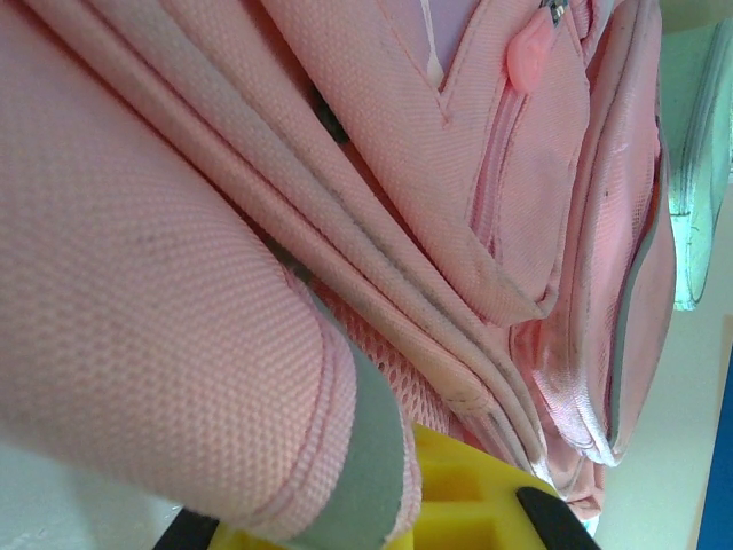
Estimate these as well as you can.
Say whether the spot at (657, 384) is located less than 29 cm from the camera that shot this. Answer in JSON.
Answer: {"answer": false}
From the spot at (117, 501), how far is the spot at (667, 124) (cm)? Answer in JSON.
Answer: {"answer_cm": 47.6}
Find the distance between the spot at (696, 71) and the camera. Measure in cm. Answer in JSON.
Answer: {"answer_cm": 41.0}
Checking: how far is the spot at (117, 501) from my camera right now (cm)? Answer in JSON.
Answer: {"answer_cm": 13.8}
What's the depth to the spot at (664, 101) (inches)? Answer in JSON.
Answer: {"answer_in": 16.2}
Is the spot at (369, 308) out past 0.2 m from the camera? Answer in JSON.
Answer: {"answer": false}
